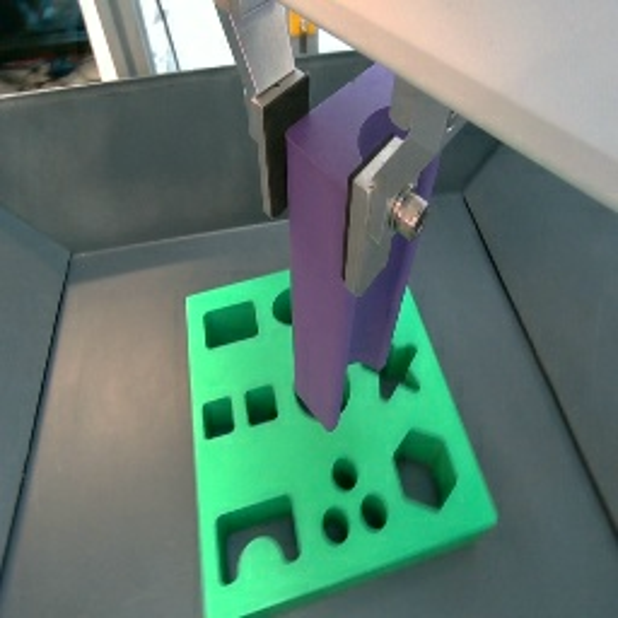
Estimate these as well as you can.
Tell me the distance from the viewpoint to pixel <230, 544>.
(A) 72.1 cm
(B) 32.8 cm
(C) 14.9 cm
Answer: B
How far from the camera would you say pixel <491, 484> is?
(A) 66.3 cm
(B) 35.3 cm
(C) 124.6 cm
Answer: B
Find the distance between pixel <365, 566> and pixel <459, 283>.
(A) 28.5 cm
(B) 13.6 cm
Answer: A
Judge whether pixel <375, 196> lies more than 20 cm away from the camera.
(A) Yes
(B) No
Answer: B
